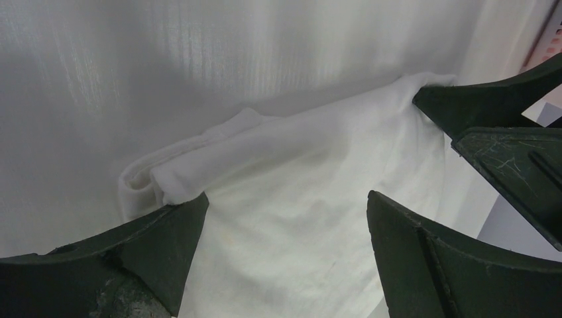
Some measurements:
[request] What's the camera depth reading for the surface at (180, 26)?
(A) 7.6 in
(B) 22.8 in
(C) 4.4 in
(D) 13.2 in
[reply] C
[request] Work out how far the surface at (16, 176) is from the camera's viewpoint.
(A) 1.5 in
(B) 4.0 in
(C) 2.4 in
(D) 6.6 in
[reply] B
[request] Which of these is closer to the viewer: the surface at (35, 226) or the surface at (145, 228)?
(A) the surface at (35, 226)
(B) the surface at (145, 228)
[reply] B
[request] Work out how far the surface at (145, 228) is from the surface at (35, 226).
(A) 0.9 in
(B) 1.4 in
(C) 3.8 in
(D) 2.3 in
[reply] D
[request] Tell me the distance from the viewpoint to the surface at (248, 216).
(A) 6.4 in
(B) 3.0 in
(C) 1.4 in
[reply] A
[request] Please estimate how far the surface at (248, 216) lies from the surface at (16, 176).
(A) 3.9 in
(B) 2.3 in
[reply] A
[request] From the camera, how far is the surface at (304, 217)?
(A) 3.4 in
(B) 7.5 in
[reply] B
